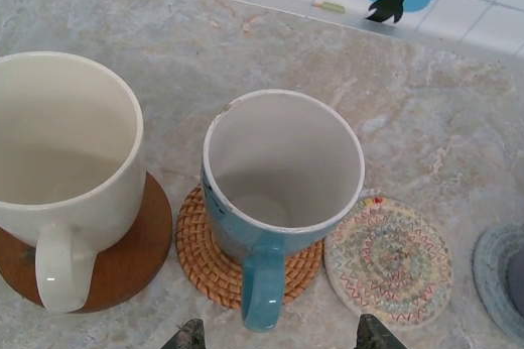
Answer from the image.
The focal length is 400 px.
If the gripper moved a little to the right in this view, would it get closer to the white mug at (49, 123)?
No.
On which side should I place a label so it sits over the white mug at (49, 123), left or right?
Left.
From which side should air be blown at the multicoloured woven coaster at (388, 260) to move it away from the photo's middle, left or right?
Left.
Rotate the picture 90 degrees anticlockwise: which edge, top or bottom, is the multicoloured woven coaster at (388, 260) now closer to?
Top.
